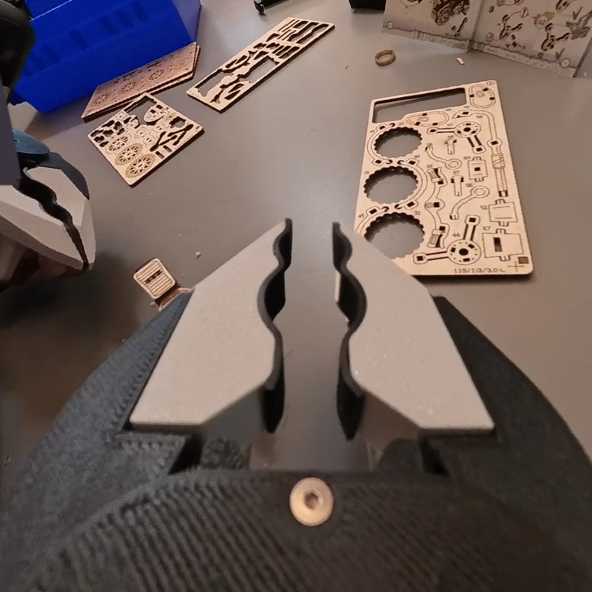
Find the distance between point (437, 137) and point (256, 583). Report lengths in mm.
250 millimetres.
How far from point (234, 212) is point (446, 5)? Report lengths in mm.
237 millimetres.
Tell me the distance between the camera and point (256, 583). Report lengths in mm.
47 millimetres.
how far between point (411, 14) and point (306, 389)
Report lengths in mm.
315 millimetres.
Give me the range from the camera to point (306, 389). Report lengths in mm.
181 millimetres.
Estimate the distance from the camera to point (62, 288). Report lengths in mm.
296 millimetres.
